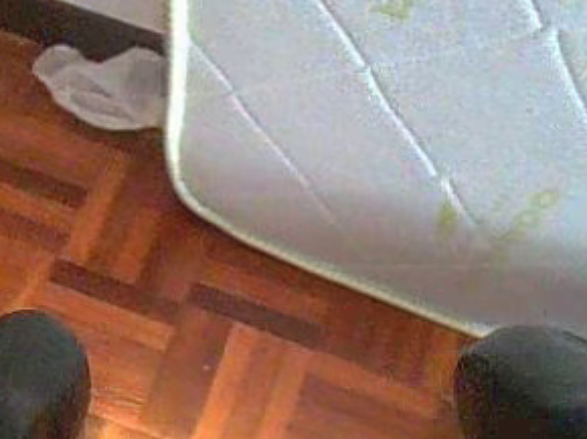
The distance separating the surface at 90,73 and the crumpled white tissue at 104,85 is roughly 2.0 centimetres.
The crumpled white tissue at 104,85 appears at a camera distance of 80.9 centimetres.
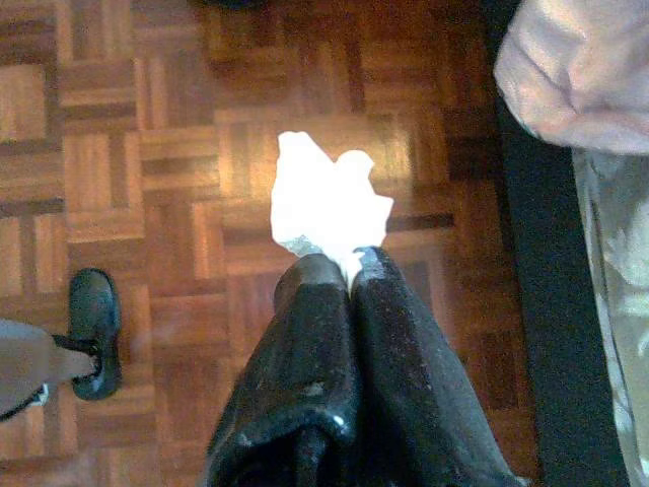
The distance separating the crumpled white paper at 325,203 and the surface at 590,171 is roughly 42.4 centimetres.
The crumpled white paper at 325,203 appears at a camera distance of 10.2 centimetres.
